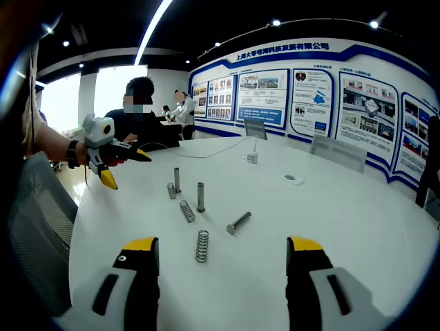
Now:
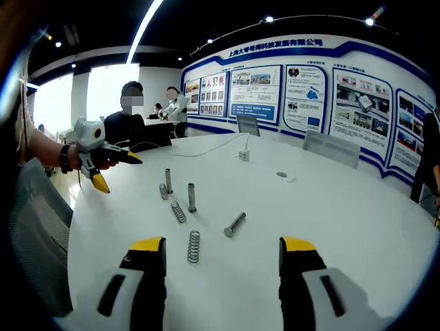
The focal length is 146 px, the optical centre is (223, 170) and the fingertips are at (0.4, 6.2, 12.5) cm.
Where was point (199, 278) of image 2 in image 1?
[205, 277]
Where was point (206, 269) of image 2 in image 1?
[212, 267]
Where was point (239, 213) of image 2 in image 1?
[244, 213]
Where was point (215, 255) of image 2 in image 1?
[221, 254]
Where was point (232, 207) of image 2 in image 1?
[238, 206]
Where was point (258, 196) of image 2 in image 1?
[265, 197]
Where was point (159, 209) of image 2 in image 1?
[167, 208]
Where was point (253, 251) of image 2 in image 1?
[258, 250]
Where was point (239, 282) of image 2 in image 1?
[245, 282]
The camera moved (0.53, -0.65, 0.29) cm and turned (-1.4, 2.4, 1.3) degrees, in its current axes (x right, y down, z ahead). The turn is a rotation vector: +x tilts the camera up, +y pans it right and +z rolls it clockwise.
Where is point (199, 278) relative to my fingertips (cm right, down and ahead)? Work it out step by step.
In image 1: (205, 277)
Lens distortion: too large to triangulate
Depth by eye ≈ 14.3 cm
Right of the camera ≈ -2.9 cm
Down from the camera ≈ 13.4 cm
Offset = (right, down, depth) − fingertips = (-2.9, 13.4, 14.3) − (0.4, 6.2, 12.5) = (-3.3, 7.2, 1.8) cm
Between the fingers? no
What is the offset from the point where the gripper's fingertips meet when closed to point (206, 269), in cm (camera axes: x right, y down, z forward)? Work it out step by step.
In image 1: (212, 267)
Lens distortion: too large to triangulate
Depth by eye ≈ 15.8 cm
Right of the camera ≈ -2.2 cm
Down from the camera ≈ 12.9 cm
Offset = (right, down, depth) − fingertips = (-2.2, 12.9, 15.8) − (0.4, 6.2, 12.5) = (-2.6, 6.7, 3.3) cm
Between the fingers? no
